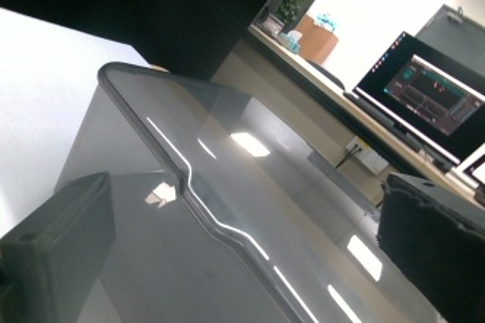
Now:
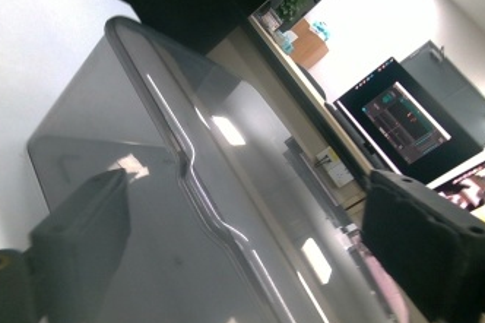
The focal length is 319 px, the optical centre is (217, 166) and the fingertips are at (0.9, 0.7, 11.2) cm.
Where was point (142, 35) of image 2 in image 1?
[136, 76]
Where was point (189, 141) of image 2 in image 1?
[186, 161]
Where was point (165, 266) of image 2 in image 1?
[198, 280]
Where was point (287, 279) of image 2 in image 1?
[307, 277]
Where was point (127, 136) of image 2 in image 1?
[147, 166]
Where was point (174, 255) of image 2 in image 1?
[204, 269]
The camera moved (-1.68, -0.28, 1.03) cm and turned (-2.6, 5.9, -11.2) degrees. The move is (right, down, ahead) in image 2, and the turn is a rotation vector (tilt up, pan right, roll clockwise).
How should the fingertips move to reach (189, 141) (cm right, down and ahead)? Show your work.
Same point in image 1: (186, 161)
Lens distortion: small
Without the rotation = (186, 161) rotated by (2.6, -5.9, 11.2) degrees = (156, 137)
Parallax in x = 156 - 189 = -33 px
Pixels from centre = 156 - 217 = -61 px
Depth = (focal length * move right - pixels from centre * move ahead) / parallax = (319 * (-1.68) - (-61) * 1.03) / (-33) = (-535.92 - (-62.83)) / (-33) = -473.09 / (-33) = 14.3 cm
Right of the camera = (x - centre x) * depth / focal length = (189 - 217) * 14.3 / 319 = -1.3 cm
Down from the camera = (y - centre y) * depth / focal length = (141 - 166) * 14.3 / 319 = -1.1 cm
Offset = (right, down, depth) - fingertips = (-1.3, -1.1, 14.3) - (0.9, 0.7, 11.2) = (-2.2, -1.8, 3.1) cm
Would closing now pinch that exact spot? no
